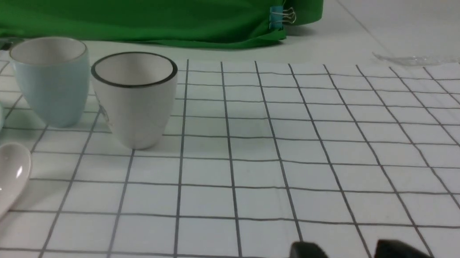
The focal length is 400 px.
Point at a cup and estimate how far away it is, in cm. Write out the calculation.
Position in the image: (52, 77)
Endpoints: (47, 37), (56, 127)
Size in pixels = sqrt((56 - 47)**2 + (127 - 37)**2) = 90 px
Physical size ~ 9.1 cm
Distance = focal length * physical size / size in pixels = 400 * 9.1 / 90 = 40.4 cm
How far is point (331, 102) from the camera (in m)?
0.486
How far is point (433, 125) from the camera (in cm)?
45.3
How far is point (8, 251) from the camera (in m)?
0.291
